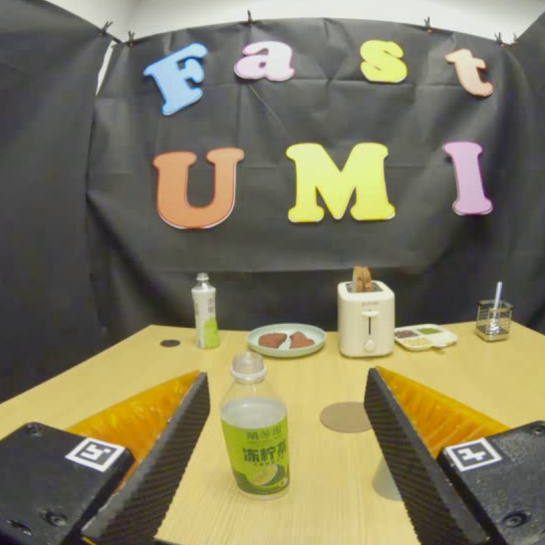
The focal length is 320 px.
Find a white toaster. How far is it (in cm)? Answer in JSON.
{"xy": [365, 318], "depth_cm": 67.2}
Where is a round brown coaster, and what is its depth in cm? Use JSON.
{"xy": [345, 416], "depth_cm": 42.8}
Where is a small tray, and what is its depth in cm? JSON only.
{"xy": [423, 338], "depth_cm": 73.4}
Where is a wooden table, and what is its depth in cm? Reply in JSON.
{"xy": [543, 381], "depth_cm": 40.7}
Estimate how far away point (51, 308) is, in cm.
74.3
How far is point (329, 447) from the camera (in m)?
0.349
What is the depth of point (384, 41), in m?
1.027
